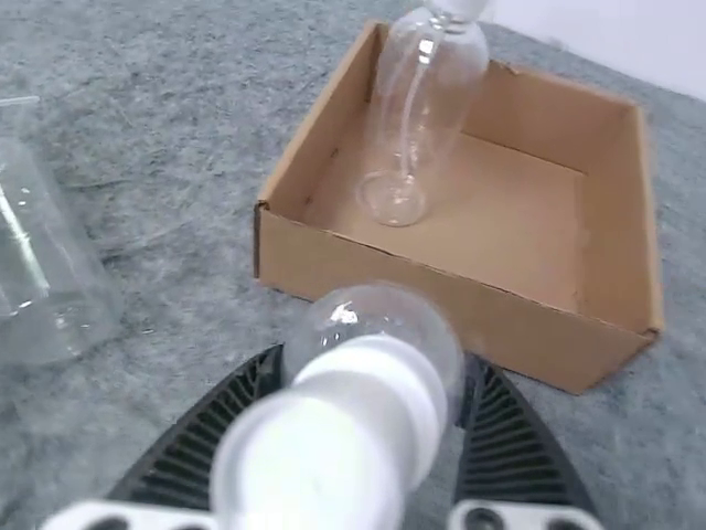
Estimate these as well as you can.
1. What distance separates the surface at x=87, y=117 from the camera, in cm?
26.2 centimeters
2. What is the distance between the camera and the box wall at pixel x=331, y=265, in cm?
19.6 centimeters
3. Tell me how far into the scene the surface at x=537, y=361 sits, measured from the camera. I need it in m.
0.208 meters
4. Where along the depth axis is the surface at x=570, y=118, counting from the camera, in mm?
285 millimeters
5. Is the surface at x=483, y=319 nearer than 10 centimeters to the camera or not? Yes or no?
No
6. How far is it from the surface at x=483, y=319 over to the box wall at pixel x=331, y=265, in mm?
64 millimeters
